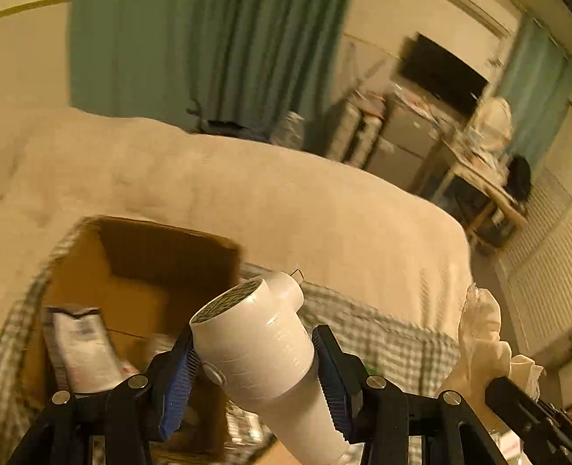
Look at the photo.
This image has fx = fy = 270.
Which has the larger distance to the camera, the point at (439, 170) or the white packet at (82, 347)? The point at (439, 170)
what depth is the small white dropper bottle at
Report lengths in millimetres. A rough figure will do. Not in the image
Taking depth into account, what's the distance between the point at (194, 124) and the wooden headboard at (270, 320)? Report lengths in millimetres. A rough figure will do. Not visible
Let me know whether the point at (127, 401) is farther from the camera than 97mm. Reply YES or NO. NO
Point to the white hair dryer, then give the depth in millimetres. (266, 356), 96mm
Give the pixel coordinates of an open cardboard box. (143, 277)
